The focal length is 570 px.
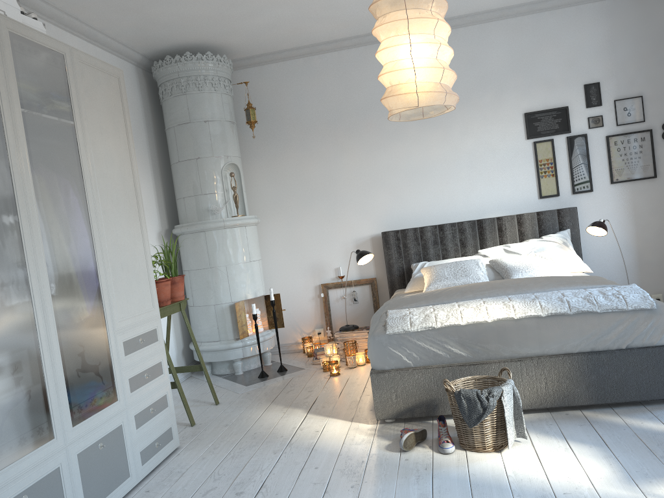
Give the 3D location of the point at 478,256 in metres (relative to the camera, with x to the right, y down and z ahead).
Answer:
(1.24, -0.03, 4.87)

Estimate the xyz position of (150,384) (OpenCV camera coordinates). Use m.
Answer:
(-0.98, 0.68, 3.11)

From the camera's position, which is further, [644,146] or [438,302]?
[644,146]

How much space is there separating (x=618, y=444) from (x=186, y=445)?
2293mm

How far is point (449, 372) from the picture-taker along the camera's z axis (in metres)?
3.15

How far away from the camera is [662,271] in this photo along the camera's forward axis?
16.3 feet

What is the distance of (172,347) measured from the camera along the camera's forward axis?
4.99 m

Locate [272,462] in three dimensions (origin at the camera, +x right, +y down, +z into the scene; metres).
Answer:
(-0.30, 1.04, 2.93)

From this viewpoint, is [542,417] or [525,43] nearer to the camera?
[542,417]

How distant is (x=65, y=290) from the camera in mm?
3182

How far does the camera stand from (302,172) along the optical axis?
214 inches

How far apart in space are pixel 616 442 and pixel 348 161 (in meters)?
3.43

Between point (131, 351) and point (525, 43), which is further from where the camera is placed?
point (525, 43)

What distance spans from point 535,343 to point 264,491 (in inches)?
61.5

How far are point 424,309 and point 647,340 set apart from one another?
3.84 feet

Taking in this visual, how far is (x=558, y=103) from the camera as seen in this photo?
500cm

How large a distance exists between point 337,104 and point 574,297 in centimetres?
302

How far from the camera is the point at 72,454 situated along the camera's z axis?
7.92 ft

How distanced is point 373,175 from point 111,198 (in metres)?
2.85

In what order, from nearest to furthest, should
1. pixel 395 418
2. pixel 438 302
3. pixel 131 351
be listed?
1. pixel 131 351
2. pixel 395 418
3. pixel 438 302

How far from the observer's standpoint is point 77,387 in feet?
10.1

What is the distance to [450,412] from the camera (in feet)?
10.4

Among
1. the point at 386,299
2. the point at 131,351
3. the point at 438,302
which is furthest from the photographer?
the point at 386,299
